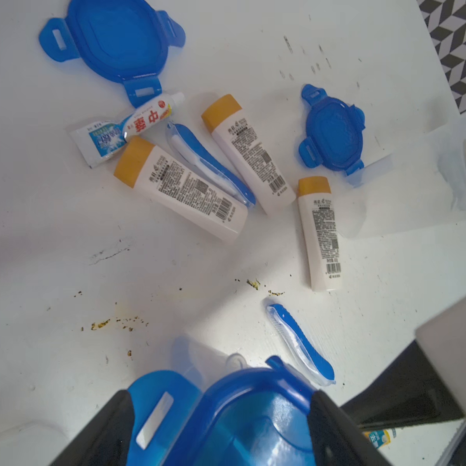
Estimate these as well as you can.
The straight-line distance between the blue lid at (118, 34) and the toothpaste tube at (100, 138) is 9.6cm.
Of the pair the toothpaste tube at (100, 138) and the toothbrush at (320, 367), the one farther out is the toothbrush.
The span of the white bottle at (149, 170) along its longest direction is 12.2cm.
